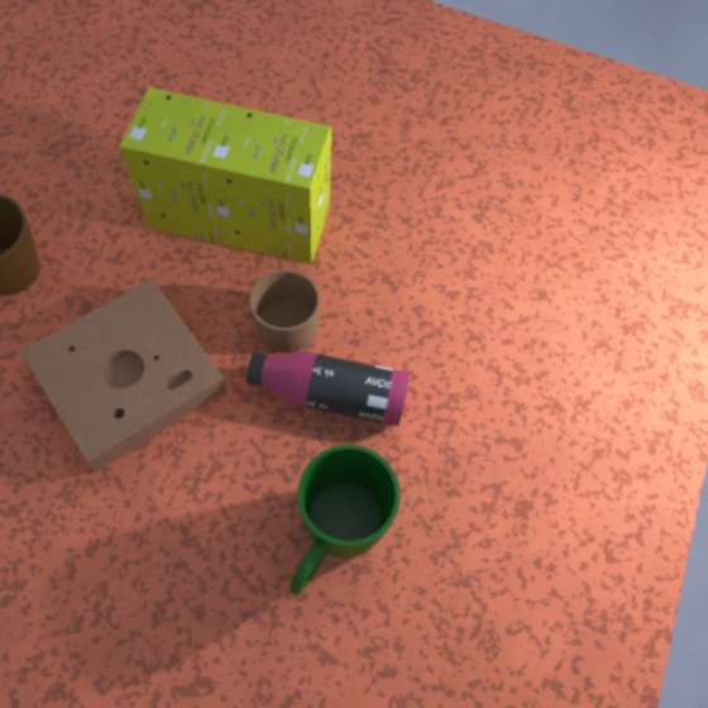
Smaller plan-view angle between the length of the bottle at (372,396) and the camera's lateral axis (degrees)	11
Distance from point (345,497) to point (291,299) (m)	0.209
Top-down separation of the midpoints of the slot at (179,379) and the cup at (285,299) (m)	0.119
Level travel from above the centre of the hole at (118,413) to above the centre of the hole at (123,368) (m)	0.043
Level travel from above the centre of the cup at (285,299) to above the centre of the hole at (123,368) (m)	0.159
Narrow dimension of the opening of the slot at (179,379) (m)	0.012
